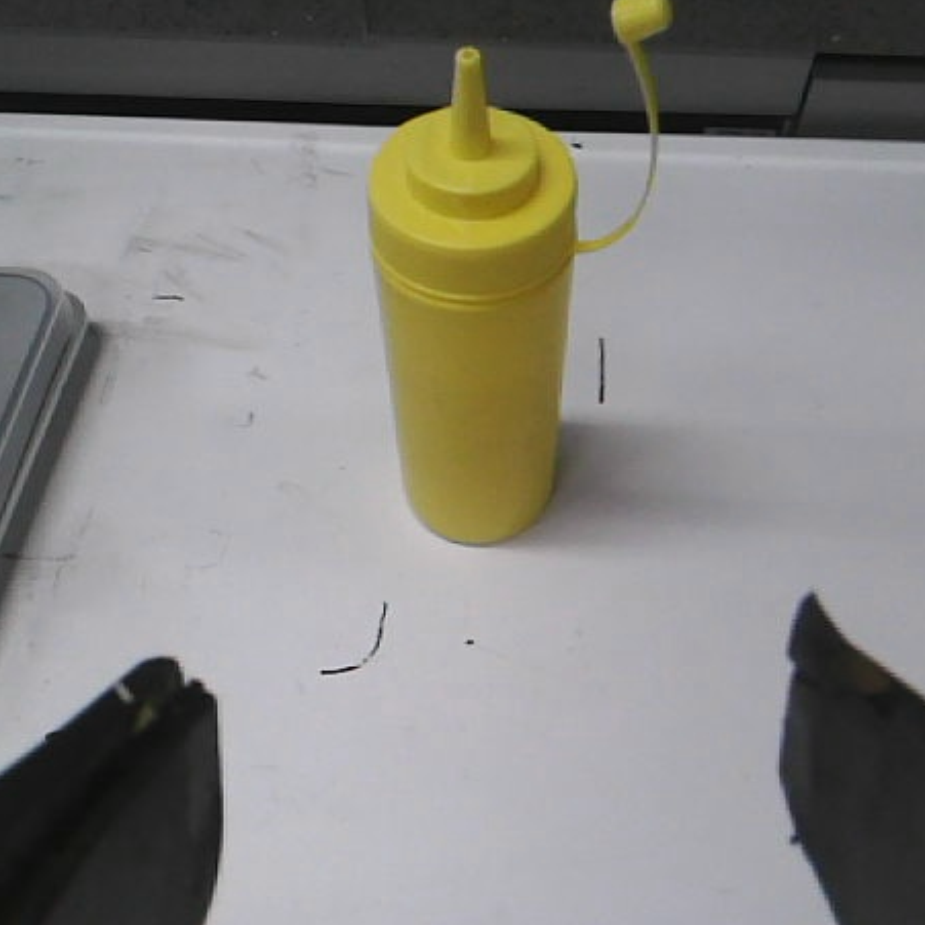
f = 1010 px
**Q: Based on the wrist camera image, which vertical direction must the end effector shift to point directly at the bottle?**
Nudge it up.

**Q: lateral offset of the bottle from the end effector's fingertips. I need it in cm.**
0.5 centimetres left, approximately.

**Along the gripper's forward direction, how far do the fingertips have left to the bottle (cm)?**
That'd be 18.0 centimetres.

